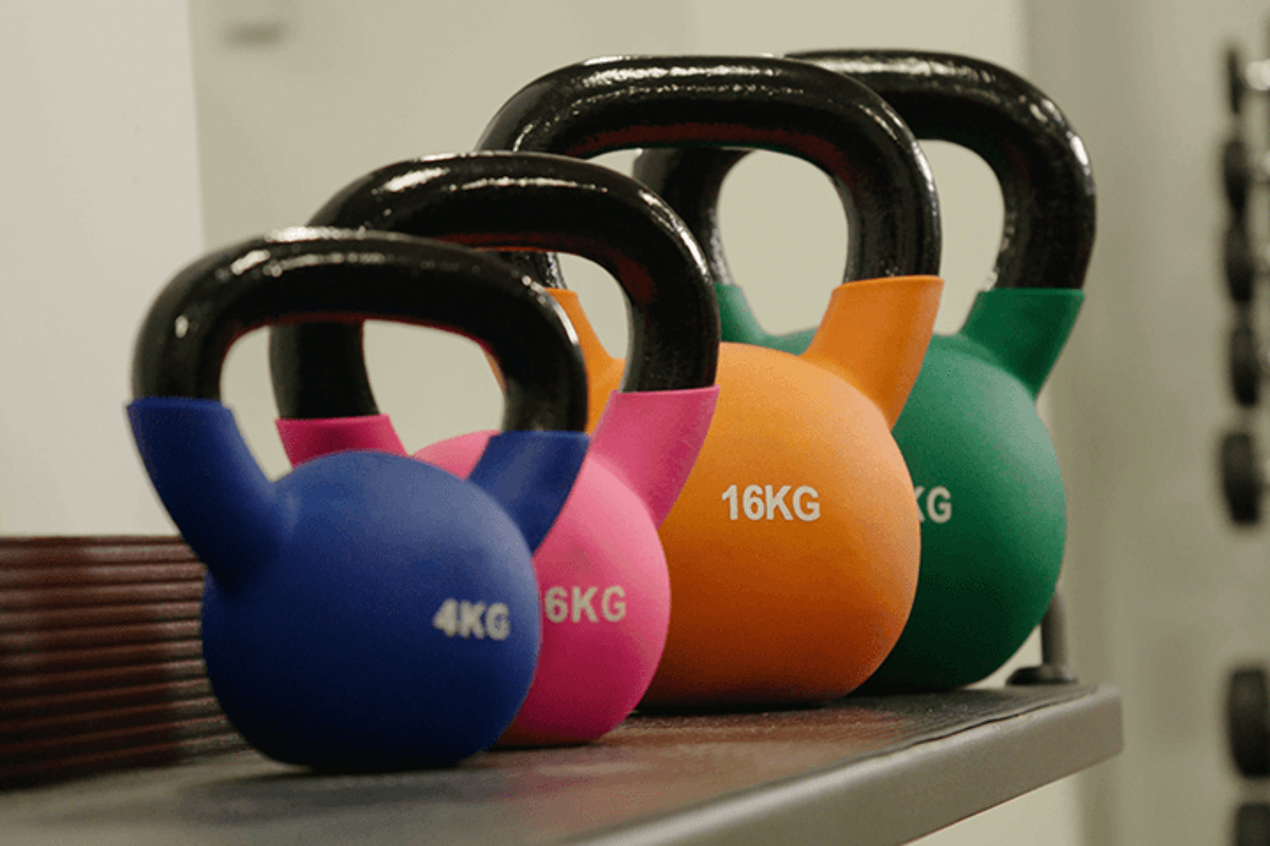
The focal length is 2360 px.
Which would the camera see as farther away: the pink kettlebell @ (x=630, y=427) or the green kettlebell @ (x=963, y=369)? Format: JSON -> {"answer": "green kettlebell"}
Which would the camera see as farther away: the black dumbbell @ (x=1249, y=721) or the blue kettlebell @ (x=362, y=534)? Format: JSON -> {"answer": "black dumbbell"}
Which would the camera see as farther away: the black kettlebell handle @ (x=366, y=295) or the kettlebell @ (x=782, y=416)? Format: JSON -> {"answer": "kettlebell"}
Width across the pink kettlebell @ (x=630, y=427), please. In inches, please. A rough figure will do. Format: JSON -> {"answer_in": 6}
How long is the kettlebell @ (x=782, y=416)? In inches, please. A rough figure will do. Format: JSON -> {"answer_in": 11}
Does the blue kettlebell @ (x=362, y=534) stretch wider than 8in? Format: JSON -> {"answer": false}
